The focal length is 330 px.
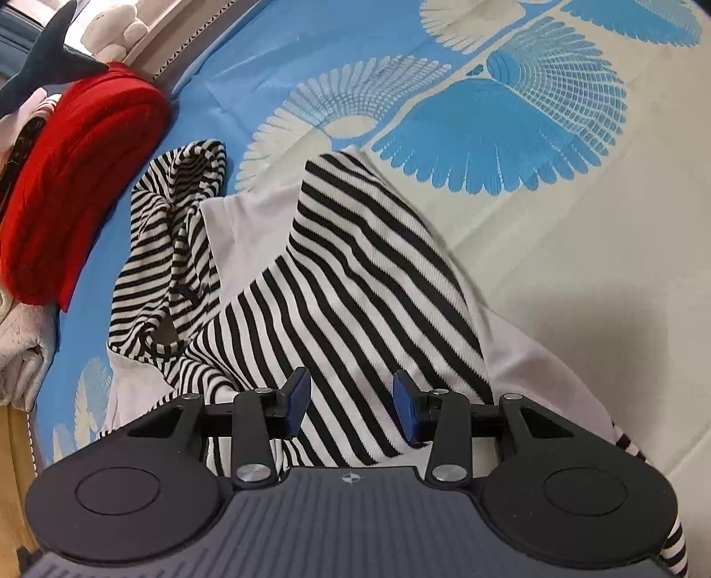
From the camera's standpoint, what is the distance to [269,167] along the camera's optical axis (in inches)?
13.17

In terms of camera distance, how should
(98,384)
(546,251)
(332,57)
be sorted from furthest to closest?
(98,384) → (332,57) → (546,251)

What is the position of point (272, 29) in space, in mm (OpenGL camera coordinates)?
(-145, 496, -446)

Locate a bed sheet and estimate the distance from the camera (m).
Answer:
(555, 276), 0.172 m

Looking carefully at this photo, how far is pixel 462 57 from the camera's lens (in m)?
0.248

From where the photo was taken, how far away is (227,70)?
470 millimetres

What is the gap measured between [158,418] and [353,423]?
0.479 ft

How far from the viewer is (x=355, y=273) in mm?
228

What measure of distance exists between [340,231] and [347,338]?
0.078 m

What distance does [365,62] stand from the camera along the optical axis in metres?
0.309

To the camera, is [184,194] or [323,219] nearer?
[323,219]

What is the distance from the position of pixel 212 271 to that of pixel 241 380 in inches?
4.92

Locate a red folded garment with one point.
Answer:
(75, 177)

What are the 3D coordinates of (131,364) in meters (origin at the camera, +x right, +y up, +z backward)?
(-0.280, -0.082, -0.352)

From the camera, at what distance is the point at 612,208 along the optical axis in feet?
0.519

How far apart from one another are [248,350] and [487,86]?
0.302 m

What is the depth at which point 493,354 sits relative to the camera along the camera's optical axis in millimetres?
166

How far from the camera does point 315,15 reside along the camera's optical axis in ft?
1.292

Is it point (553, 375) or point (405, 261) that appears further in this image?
point (405, 261)
